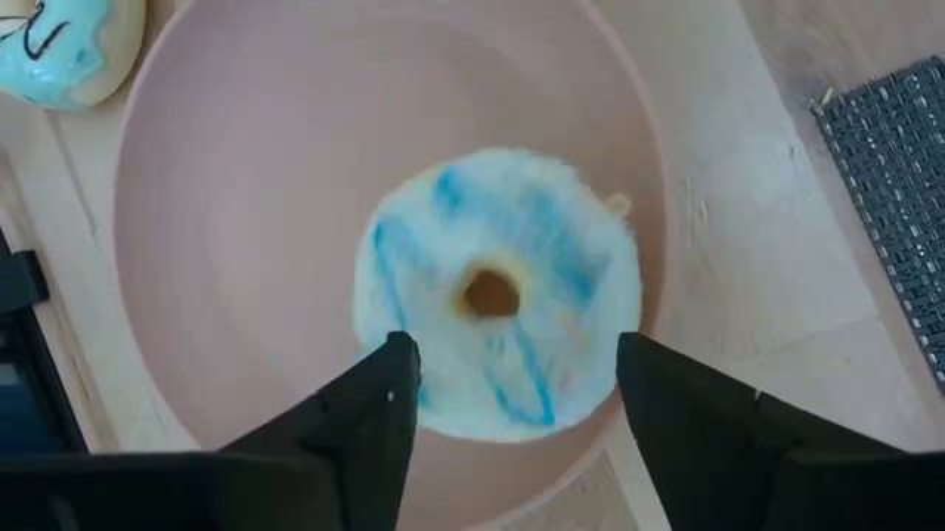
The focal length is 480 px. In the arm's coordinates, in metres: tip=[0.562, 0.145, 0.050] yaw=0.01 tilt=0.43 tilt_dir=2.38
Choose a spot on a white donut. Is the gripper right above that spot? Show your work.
White donut: pixel (501, 297)
Spot straight below the gripper: (523, 354)
Error right in the picture ≈ -0.006 m
Error up in the picture ≈ 0.013 m
Picture right, in the arm's axes = (cos(yaw), sin(yaw)) = (cos(0.01), sin(0.01)) = (1.000, 0.010)
Picture up, in the arm's axes = (-sin(yaw), cos(yaw)) = (-0.010, 1.000)
Move = error right * picture right + error up * picture up = -0.006 * (1.000, 0.010) + 0.013 * (-0.010, 1.000) = (-0.006, 0.013) m
Goal = tip + move = (0.562, 0.145) + (-0.006, 0.013) = (0.556, 0.158) m
Length of the move = sqrt((-0.006)^2 + 0.013^2) = 0.014 m
Lined up (within 0.02 m)? 0.014 < 0.02, so yes
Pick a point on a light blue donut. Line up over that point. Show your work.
Light blue donut: pixel (59, 52)
Spot straight below the gripper: (523, 354)
Error right in the picture ≈ -0.163 m
Error up in the picture ≈ 0.089 m
Picture right, in the arm's axes = (cos(yaw), sin(yaw)) = (cos(0.01), sin(0.01)) = (1.000, 0.010)
Picture up, in the arm's axes = (-sin(yaw), cos(yaw)) = (-0.010, 1.000)
Move = error right * picture right + error up * picture up = -0.163 * (1.000, 0.010) + 0.089 * (-0.010, 1.000) = (-0.164, 0.087) m
Goal = tip + move = (0.562, 0.145) + (-0.164, 0.087) = (0.398, 0.232) m
Length of the move = sqrt((-0.164)^2 + 0.087^2) = 0.186 m
Lined up before the move (within 0.02 m)? 0.186 >= 0.02, so no
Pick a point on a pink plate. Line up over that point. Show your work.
Pink plate: pixel (223, 266)
Spot straight below the gripper: (523, 354)
Error right in the picture ≈ -0.116 m
Error up in the picture ≈ 0.016 m
Picture right, in the arm's axes = (cos(yaw), sin(yaw)) = (cos(0.01), sin(0.01)) = (1.000, 0.010)
Picture up, in the arm's axes = (-sin(yaw), cos(yaw)) = (-0.010, 1.000)
Move = error right * picture right + error up * picture up = -0.116 * (1.000, 0.010) + 0.016 * (-0.010, 1.000) = (-0.116, 0.015) m
Goal = tip + move = (0.562, 0.145) + (-0.116, 0.015) = (0.446, 0.160) m
Length of the move = sqrt((-0.116)^2 + 0.015^2) = 0.117 m
Lined up before the move (within 0.02 m)? 0.117 >= 0.02, so no
